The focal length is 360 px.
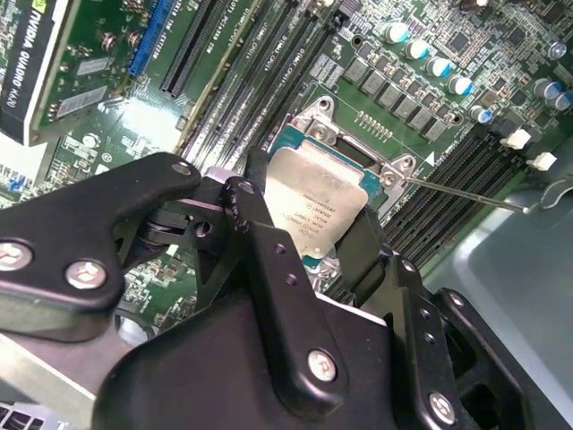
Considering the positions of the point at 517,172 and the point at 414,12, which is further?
the point at 517,172

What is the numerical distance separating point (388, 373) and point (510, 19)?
0.567 feet

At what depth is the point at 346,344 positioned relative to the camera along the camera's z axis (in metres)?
0.078

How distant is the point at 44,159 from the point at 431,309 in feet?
0.645

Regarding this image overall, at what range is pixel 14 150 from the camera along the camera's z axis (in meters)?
0.181

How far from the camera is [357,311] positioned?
0.091 meters

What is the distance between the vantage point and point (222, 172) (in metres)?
0.125

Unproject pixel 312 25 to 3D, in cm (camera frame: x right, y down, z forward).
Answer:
(1.3, -8.6, 16.1)

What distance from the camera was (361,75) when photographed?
173mm

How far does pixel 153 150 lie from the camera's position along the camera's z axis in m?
0.192

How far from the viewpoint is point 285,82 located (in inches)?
6.87

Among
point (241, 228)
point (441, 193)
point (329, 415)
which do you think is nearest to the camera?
point (329, 415)

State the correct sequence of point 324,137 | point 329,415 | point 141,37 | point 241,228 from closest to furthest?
point 329,415, point 241,228, point 141,37, point 324,137

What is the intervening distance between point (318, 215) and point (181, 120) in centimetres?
9.2

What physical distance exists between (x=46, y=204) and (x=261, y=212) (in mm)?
53

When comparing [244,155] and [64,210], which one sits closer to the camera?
[64,210]

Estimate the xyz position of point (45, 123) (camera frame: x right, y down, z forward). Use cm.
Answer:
(-8.0, -3.0, 11.7)

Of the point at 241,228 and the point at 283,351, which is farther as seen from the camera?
the point at 241,228

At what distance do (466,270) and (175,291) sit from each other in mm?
184

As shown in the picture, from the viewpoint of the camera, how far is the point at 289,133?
0.133 metres

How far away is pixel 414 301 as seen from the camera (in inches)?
3.81

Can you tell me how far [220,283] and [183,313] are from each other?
0.552 ft

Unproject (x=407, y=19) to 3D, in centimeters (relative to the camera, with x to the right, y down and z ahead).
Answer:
(5.7, -9.0, 16.3)
